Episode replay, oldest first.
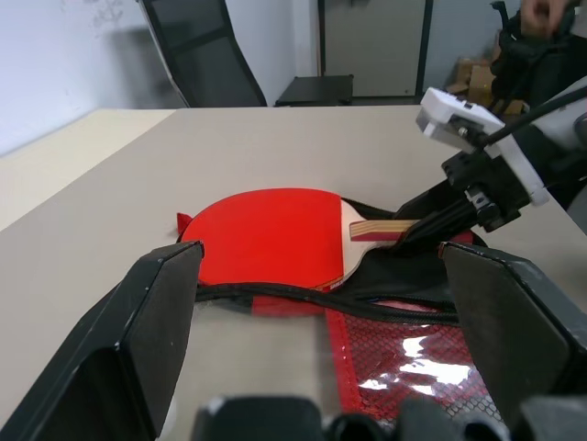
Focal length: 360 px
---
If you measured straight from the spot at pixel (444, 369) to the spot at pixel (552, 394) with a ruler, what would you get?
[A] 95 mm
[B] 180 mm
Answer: B
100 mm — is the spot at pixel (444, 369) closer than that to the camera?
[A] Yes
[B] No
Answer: B
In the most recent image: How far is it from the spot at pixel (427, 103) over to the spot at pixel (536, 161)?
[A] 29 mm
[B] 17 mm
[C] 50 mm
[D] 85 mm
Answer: D
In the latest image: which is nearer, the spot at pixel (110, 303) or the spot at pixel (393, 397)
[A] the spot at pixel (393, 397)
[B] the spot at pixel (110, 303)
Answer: B
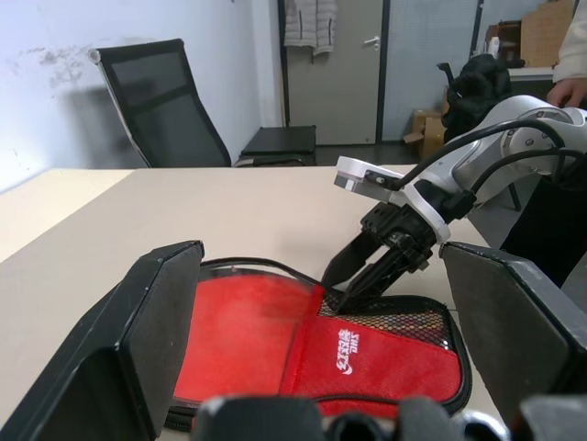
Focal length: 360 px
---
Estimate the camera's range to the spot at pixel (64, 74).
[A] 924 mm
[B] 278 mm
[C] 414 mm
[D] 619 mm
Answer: A
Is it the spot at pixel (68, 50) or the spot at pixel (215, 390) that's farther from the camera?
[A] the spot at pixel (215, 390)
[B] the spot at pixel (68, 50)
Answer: B
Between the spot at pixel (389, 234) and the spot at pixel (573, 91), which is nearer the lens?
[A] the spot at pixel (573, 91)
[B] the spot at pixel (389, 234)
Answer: B
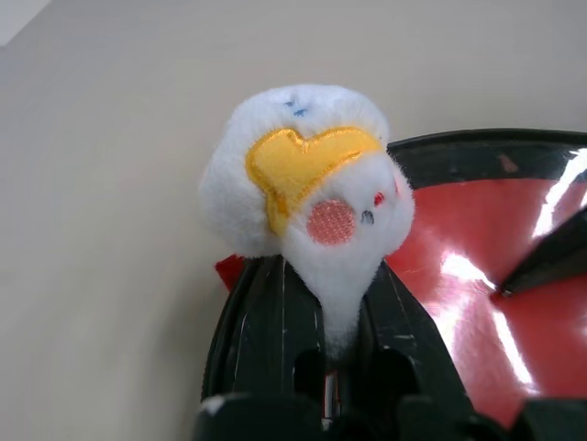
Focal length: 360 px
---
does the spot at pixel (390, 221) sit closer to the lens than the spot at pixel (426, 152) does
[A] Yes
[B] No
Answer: A
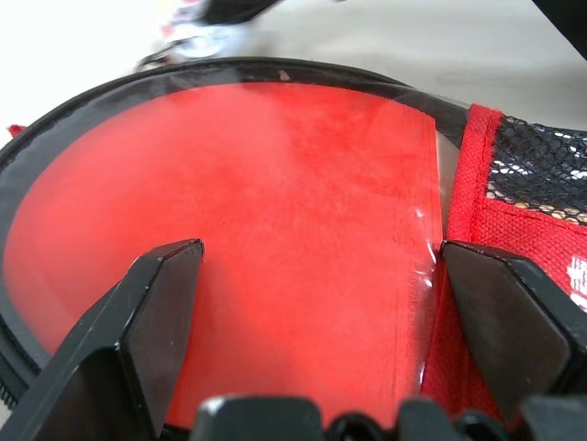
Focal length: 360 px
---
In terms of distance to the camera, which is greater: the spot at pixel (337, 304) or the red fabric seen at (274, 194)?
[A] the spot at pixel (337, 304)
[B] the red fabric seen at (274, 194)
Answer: B
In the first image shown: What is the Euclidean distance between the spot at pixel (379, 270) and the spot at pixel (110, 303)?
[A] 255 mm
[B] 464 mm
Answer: A
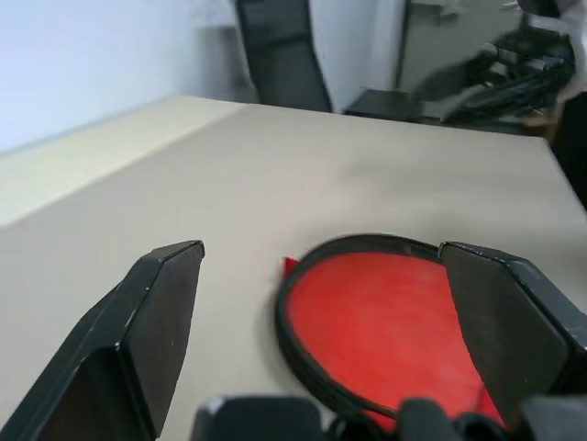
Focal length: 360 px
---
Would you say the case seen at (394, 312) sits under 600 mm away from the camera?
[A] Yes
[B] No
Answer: A
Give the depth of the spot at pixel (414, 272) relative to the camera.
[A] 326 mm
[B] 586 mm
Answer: A
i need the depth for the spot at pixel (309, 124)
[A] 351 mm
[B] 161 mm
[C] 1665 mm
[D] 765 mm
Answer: D
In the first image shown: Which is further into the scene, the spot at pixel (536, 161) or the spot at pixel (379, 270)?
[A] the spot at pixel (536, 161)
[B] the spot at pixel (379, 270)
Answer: B
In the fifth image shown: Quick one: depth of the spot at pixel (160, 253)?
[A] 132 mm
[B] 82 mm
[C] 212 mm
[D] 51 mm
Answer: B
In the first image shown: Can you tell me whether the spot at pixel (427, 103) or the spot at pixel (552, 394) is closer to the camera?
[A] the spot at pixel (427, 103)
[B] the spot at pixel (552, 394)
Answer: B
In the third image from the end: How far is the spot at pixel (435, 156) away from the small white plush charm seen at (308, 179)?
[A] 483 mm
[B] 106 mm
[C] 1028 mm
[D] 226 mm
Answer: B
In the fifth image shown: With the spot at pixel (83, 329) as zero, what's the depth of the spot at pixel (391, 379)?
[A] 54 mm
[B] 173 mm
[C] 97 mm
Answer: B
